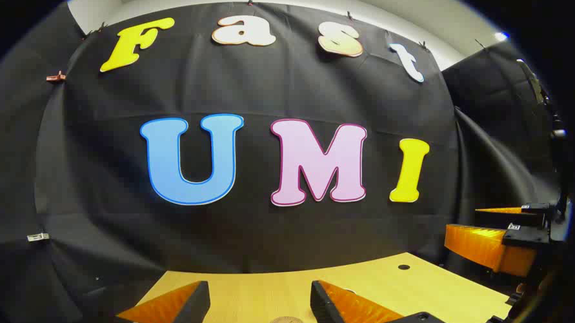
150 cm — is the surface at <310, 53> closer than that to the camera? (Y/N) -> Y.
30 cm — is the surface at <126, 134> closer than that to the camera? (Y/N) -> N.
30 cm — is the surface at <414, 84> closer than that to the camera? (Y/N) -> N.
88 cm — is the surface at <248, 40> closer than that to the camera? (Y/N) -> Y.
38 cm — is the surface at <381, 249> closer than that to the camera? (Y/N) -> N.
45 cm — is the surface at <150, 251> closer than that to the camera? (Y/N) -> N.
